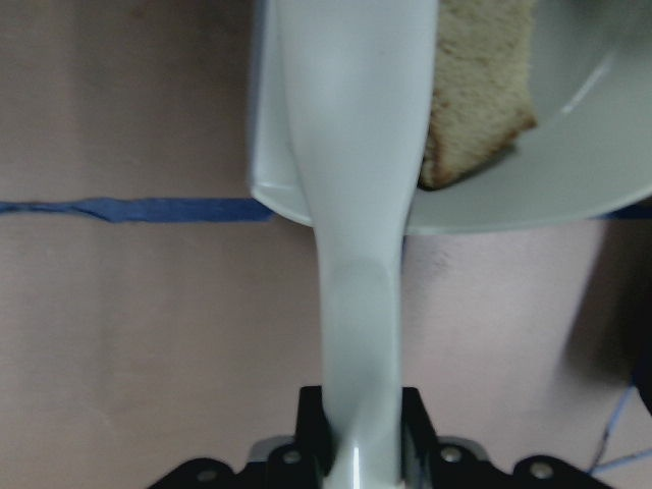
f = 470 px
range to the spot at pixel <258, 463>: 0.11 m
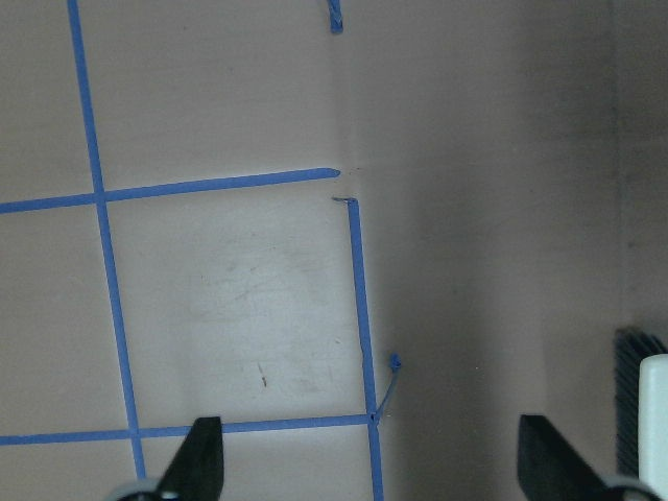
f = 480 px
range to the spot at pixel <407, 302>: 0.45 m
